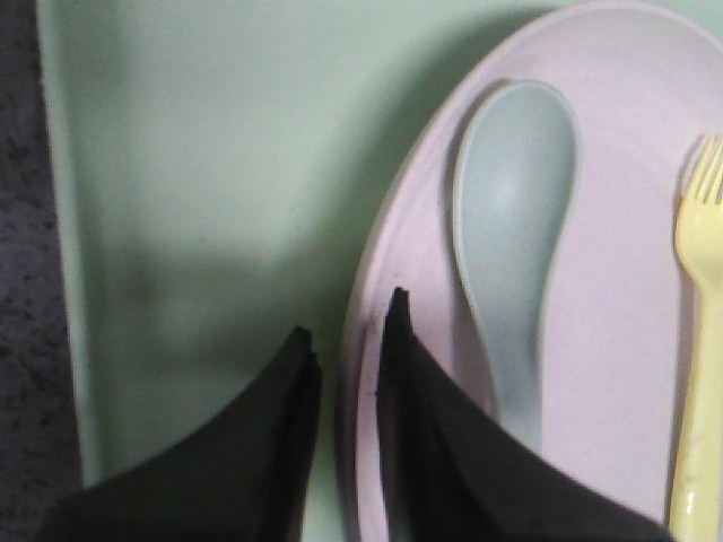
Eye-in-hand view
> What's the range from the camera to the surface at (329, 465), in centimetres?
About 14.3 cm.
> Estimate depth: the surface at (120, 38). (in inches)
About 4.5 in.
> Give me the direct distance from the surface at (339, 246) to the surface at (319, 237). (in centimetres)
About 0.6 cm.
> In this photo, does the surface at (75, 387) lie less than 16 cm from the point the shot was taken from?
Yes.
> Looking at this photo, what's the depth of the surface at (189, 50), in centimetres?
About 12.4 cm.
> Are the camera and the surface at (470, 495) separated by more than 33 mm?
Yes.
